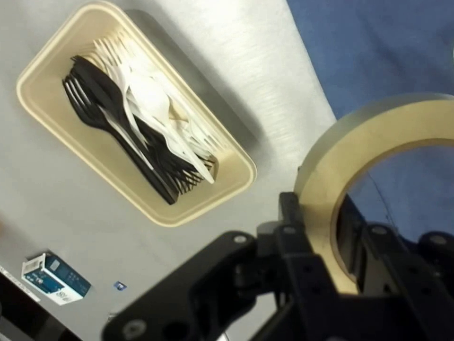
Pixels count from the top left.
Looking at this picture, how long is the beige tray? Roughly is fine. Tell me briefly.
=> around 22 cm
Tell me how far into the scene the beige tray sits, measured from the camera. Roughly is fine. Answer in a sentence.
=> Its depth is about 28 cm.
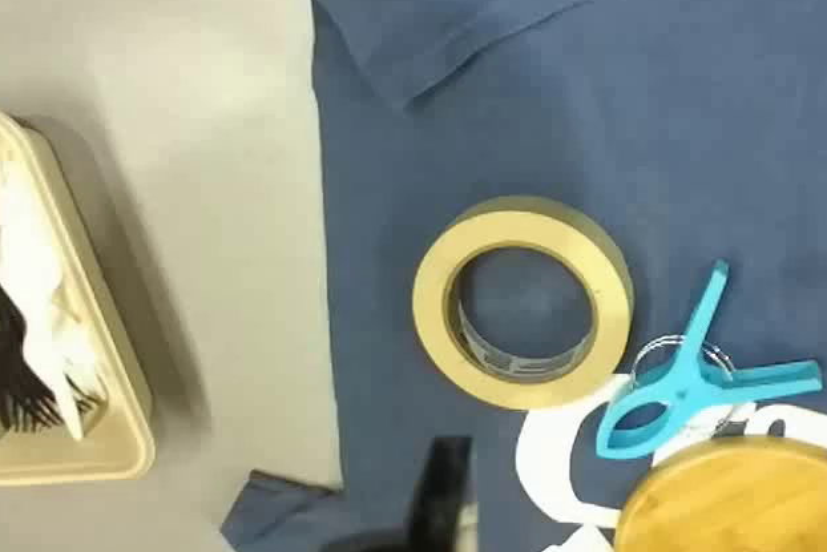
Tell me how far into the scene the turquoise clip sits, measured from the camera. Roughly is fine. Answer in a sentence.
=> Its depth is about 50 cm.
